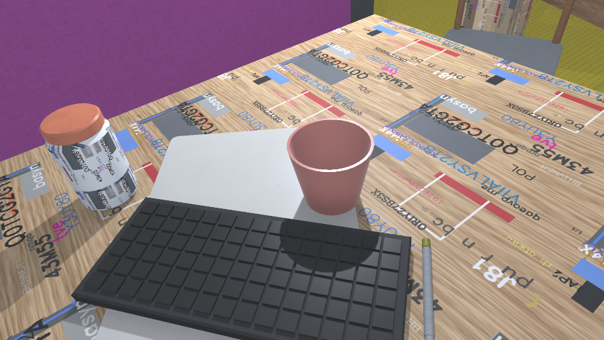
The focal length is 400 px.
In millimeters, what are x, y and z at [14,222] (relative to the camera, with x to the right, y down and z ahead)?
(-339, 62, 468)

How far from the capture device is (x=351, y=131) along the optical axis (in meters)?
0.436

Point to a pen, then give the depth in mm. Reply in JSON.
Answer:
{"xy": [427, 290], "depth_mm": 351}

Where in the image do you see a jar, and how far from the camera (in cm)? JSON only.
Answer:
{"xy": [89, 156], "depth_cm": 41.6}

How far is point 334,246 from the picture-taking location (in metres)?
0.382

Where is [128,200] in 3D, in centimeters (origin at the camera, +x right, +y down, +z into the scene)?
(-21.1, 3.6, 48.1)

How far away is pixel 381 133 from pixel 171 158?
0.939 ft

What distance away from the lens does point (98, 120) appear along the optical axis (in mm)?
417

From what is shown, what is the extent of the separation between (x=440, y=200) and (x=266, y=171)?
0.209 meters

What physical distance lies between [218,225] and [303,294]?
125mm

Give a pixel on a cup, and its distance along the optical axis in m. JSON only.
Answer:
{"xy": [331, 154], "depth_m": 0.460}

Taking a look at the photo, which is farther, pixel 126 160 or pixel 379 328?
pixel 126 160

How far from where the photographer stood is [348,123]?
43.3 cm

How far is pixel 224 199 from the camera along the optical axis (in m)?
0.466

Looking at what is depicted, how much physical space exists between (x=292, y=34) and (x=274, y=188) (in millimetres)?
508

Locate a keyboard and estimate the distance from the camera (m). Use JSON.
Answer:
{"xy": [253, 274], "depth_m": 0.365}

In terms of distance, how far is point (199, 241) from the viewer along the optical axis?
0.399 metres

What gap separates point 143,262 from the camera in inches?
15.33

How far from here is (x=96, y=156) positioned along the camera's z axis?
421mm

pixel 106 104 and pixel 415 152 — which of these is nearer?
pixel 415 152

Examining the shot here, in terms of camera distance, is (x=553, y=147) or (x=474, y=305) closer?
(x=474, y=305)
